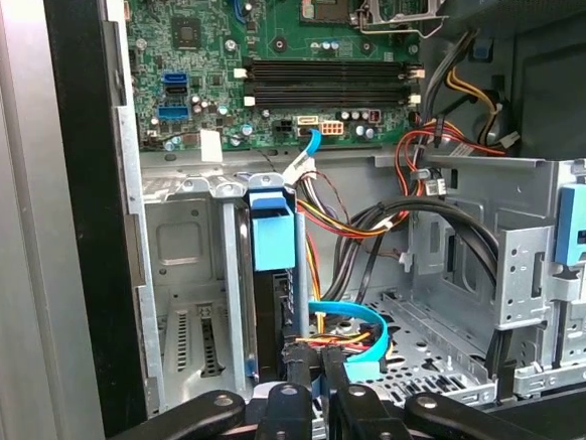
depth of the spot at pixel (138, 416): 179 mm
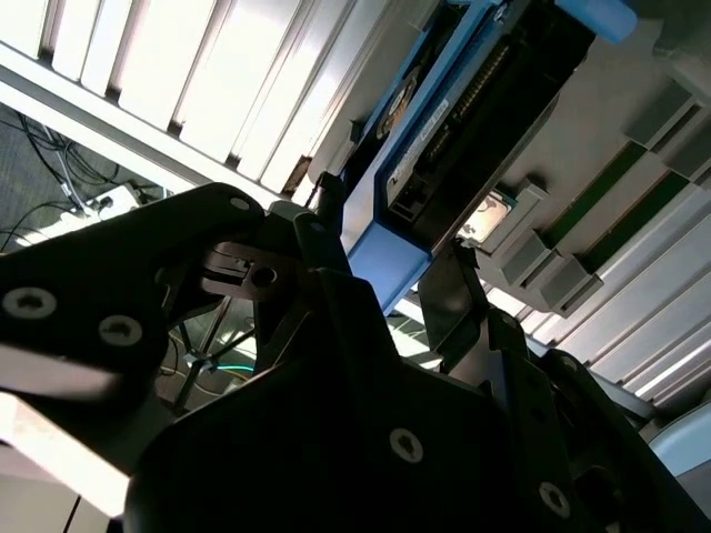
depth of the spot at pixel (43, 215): 1222 mm
